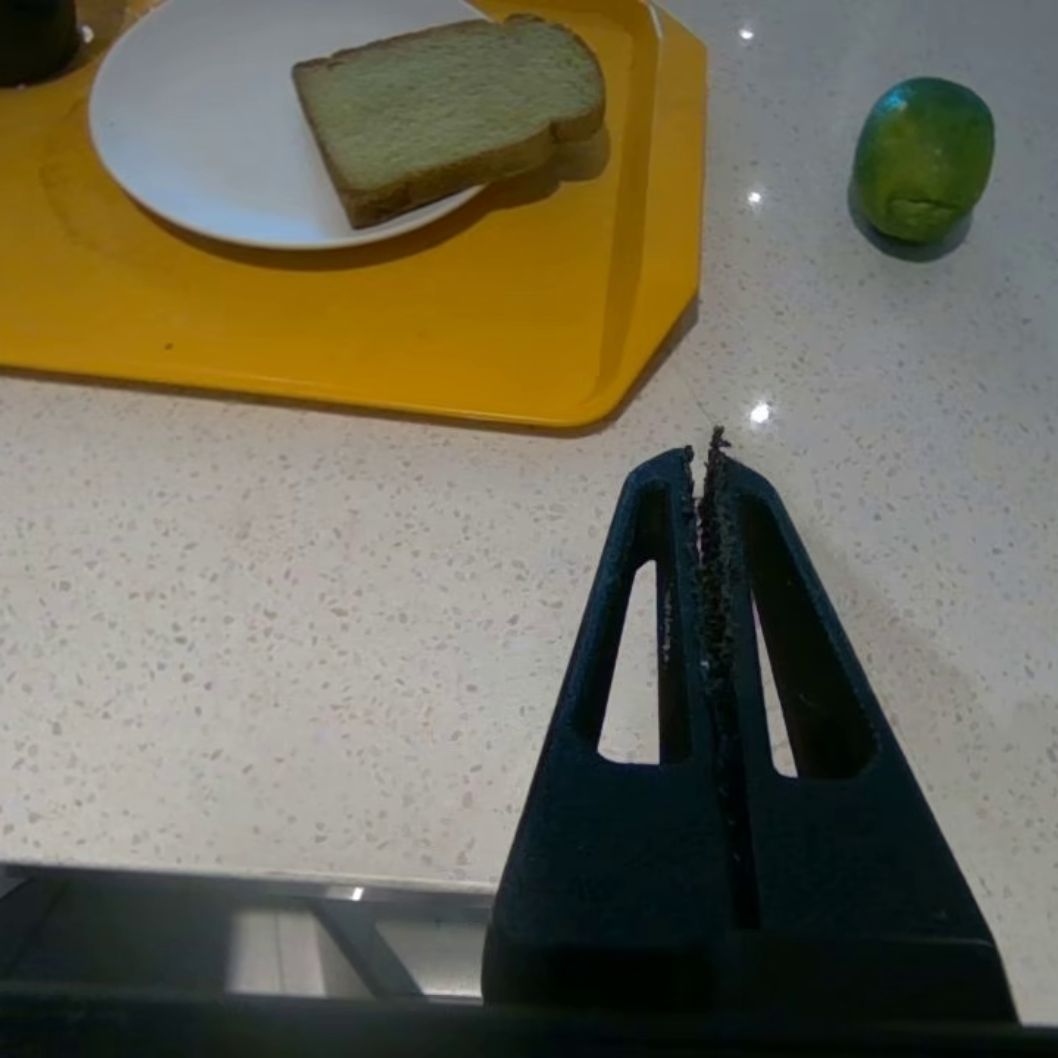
<question>Tell me the width of the green lime in the real world.</question>
<answer>Approximately 6.0 cm</answer>
<question>Tell me the distance between the camera and the pale green bread.</question>
<answer>Approximately 42.4 cm</answer>
<question>Distance from the white plate to the green lime?</question>
<answer>Approximately 32.9 cm</answer>
